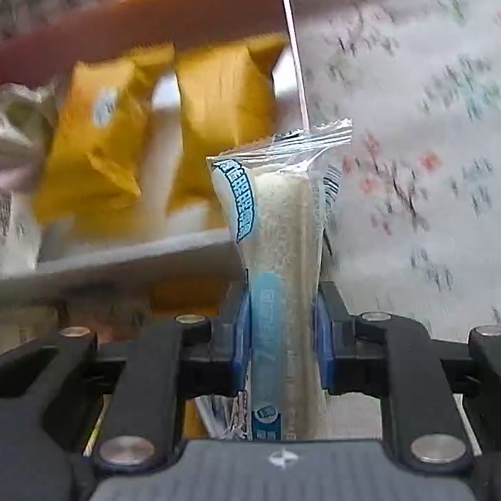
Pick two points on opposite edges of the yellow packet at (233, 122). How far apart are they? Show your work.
True size: about 4.8 cm
Endpoints: (180, 120), (274, 125)
Apparent size = sqrt((274 - 180)^2 + (125 - 120)^2) = 94 px
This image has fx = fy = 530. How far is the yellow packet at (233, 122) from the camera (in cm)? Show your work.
Depth = focal length * true size / apparent size = 530 * 4.8 / 94 = 27.1 cm
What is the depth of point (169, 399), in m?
0.069
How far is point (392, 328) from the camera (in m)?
0.096
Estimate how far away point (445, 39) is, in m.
0.317
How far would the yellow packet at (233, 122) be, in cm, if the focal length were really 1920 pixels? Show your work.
Depth = focal length * true size / apparent size = 1920 * 4.8 / 94 = 98.0 cm
